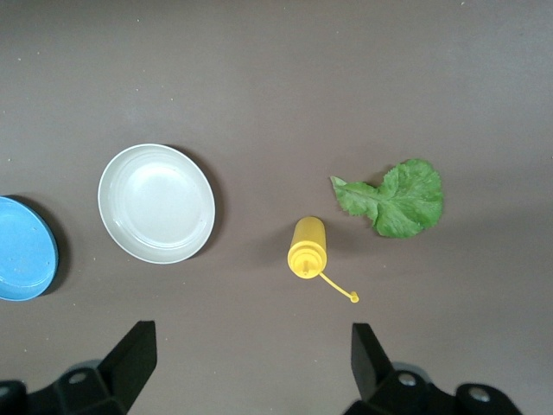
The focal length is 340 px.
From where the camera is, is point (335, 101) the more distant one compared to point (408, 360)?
No
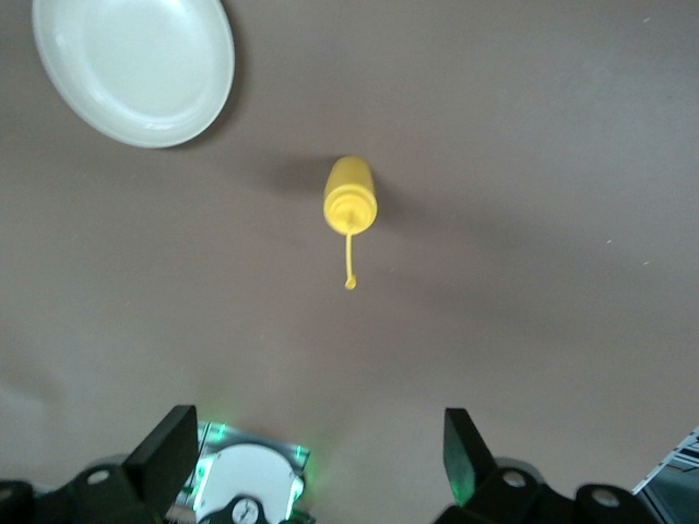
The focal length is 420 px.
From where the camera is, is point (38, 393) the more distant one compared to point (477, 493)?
Yes
